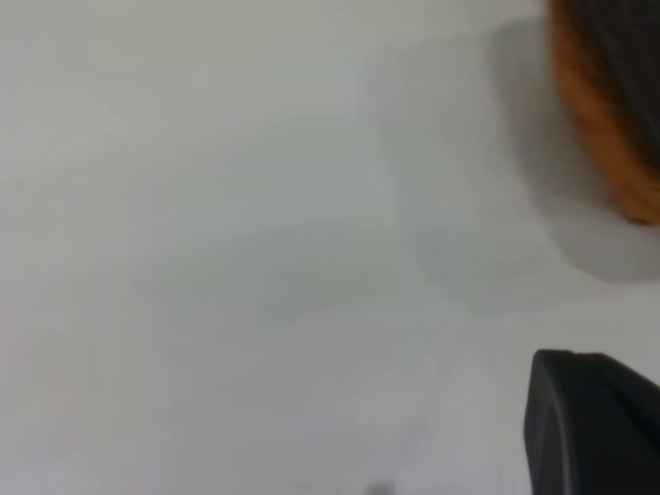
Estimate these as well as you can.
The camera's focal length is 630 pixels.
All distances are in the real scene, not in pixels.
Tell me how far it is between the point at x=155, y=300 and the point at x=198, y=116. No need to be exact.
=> Somewhere around 120 mm.
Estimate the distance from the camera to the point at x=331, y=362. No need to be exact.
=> About 354 mm.
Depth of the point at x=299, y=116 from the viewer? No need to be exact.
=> Roughly 395 mm from the viewpoint.
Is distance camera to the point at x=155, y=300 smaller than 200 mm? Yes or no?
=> no
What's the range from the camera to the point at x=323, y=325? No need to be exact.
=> 357 mm, roughly.
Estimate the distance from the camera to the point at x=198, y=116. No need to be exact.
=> It's roughly 400 mm from the lens.
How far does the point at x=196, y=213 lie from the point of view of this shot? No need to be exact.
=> That's 380 mm.
